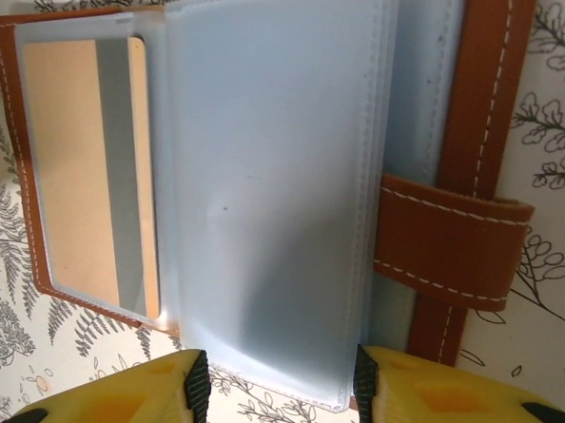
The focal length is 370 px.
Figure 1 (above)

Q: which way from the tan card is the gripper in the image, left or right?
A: right
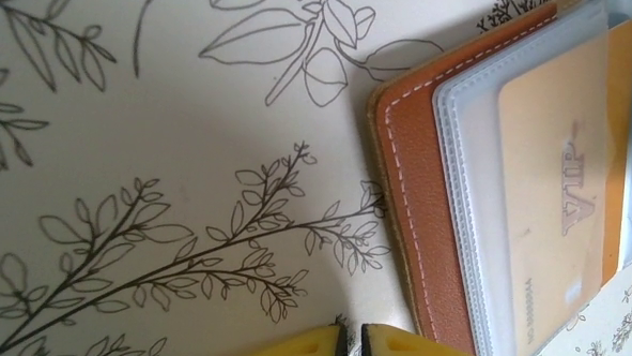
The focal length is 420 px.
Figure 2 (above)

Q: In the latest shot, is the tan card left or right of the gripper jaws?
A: right
